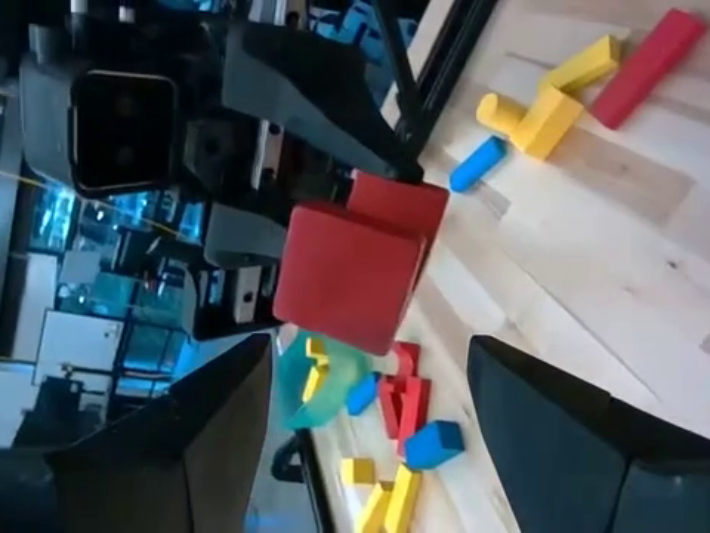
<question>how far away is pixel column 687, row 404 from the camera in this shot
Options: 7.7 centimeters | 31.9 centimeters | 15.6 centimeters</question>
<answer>31.9 centimeters</answer>
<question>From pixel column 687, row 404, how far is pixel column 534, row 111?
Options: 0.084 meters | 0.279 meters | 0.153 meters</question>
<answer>0.279 meters</answer>
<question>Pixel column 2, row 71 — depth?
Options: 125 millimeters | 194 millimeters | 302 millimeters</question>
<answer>194 millimeters</answer>
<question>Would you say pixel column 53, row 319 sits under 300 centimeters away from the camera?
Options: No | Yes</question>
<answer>No</answer>
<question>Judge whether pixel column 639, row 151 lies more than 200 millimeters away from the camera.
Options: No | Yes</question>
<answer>Yes</answer>
